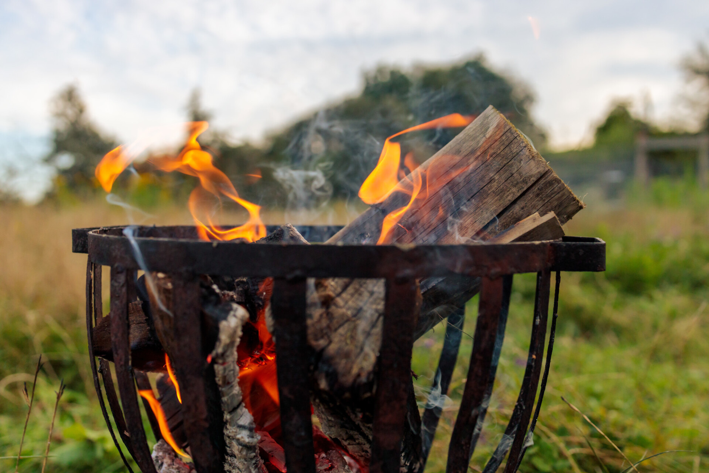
The real-world width of the burnt wood piece near (x=137, y=338) is close to 5.9 centimeters.
The burning log near (x=432, y=214) appears at a camera distance of 42.5 centimeters.
The burnt wood piece near (x=137, y=338) sits 37.9 centimeters from the camera.
